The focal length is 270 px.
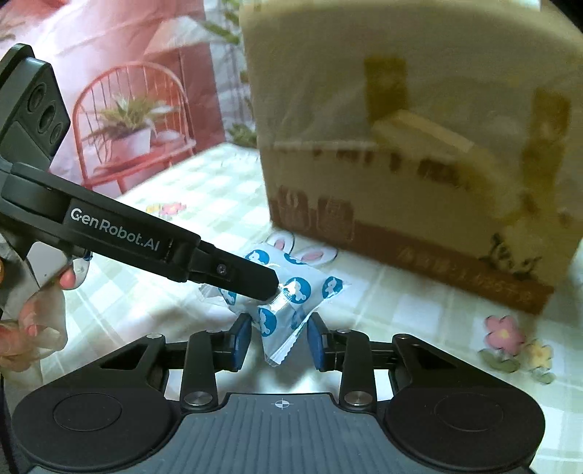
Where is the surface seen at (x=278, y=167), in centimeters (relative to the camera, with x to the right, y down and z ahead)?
(-0.3, -7.9, 23.7)

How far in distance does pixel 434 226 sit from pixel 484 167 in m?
0.061

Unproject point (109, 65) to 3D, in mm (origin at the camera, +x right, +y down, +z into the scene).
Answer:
(-537, -584, 553)

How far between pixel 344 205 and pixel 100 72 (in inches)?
34.30

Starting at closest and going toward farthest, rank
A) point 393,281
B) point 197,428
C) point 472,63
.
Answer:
point 197,428 < point 472,63 < point 393,281

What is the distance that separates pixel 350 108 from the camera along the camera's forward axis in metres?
0.164

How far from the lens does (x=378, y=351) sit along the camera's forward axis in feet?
0.278

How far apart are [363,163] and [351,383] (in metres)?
0.163

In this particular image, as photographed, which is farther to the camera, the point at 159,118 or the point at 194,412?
the point at 159,118

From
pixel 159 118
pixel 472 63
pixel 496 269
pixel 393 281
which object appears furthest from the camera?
pixel 159 118

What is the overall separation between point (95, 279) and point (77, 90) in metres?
0.740

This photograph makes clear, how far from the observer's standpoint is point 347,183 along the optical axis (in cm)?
20.4

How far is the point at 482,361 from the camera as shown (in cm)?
14.0

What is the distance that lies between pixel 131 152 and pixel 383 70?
2.858 feet

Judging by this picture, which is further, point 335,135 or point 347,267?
point 347,267

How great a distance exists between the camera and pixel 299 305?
0.146 meters

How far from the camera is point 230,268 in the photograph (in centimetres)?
12.8

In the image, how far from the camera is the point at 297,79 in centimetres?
17.1

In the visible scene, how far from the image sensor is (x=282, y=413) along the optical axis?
0.054 meters

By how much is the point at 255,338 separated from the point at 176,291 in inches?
3.62

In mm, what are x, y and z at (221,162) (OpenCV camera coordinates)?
(-114, -171, 476)

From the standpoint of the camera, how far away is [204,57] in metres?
0.699
